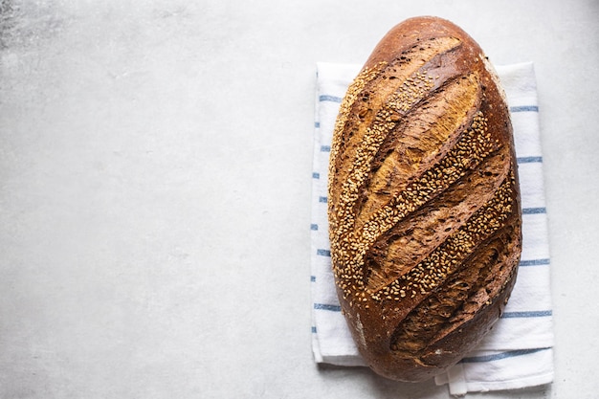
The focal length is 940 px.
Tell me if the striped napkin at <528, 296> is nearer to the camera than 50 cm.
No
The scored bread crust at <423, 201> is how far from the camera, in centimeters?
72.4 cm
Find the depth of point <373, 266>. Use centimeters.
74.0 cm
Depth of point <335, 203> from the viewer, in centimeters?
76.0 cm
